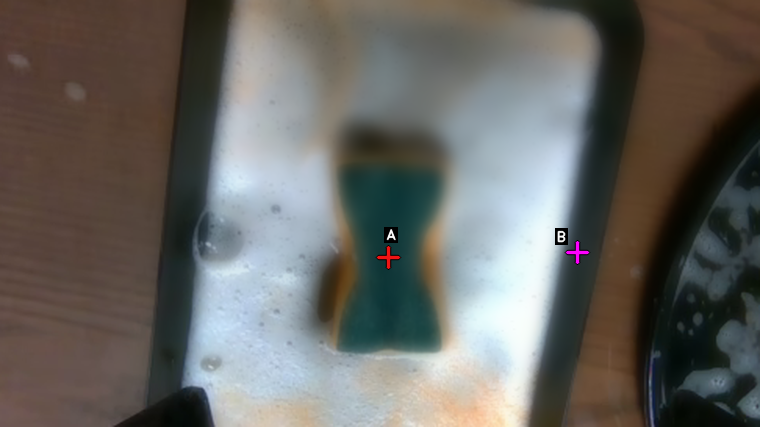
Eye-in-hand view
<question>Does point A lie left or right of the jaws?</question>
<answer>left</answer>
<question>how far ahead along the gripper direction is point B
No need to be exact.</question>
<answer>16 cm</answer>
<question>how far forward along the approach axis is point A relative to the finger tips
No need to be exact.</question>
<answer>13 cm</answer>
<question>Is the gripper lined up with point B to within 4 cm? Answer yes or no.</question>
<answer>no</answer>
